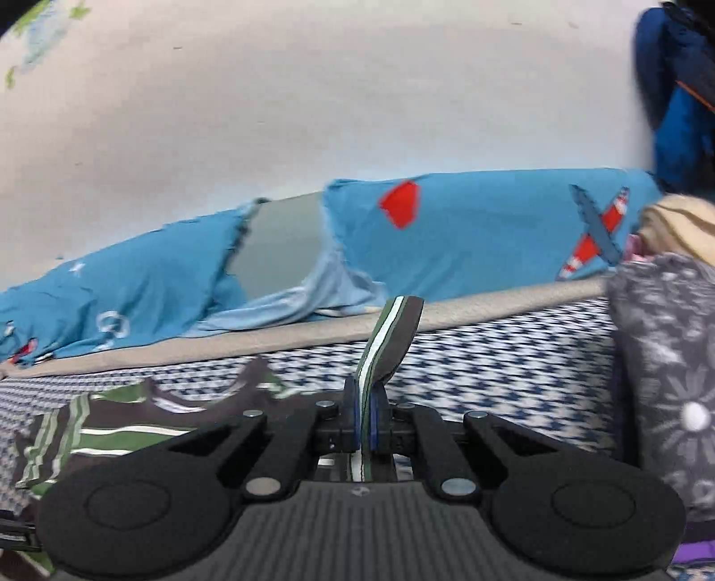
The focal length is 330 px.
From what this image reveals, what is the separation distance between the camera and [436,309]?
0.400m

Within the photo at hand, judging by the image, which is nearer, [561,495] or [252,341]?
[561,495]

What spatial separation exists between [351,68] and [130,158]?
0.383 meters

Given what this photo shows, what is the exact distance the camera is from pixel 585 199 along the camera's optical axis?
0.387 metres

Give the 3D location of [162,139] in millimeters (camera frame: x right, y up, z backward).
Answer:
(-313, 271, -408)

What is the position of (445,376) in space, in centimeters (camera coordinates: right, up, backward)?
(8.4, -6.3, -31.5)

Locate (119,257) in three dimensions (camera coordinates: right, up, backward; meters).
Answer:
(-0.373, 0.083, -0.414)

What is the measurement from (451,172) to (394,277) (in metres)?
0.169

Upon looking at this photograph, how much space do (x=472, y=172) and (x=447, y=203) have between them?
7.3 centimetres

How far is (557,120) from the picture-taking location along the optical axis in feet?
1.305

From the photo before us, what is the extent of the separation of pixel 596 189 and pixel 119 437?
0.709 metres

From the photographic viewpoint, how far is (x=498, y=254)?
0.402 metres

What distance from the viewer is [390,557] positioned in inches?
1.57

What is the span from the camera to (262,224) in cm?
40.5

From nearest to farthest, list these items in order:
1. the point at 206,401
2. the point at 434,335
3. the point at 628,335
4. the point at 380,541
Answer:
the point at 380,541 < the point at 628,335 < the point at 206,401 < the point at 434,335

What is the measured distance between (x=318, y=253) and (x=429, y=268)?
0.139 meters

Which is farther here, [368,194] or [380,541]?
[368,194]

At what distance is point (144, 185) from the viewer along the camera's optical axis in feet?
1.431

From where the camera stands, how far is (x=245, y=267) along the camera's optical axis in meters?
0.413

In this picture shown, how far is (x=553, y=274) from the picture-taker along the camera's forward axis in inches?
15.94

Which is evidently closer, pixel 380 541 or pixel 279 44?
pixel 380 541

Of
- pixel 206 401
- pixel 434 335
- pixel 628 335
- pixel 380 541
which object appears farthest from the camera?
pixel 434 335

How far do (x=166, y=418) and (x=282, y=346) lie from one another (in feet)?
0.535
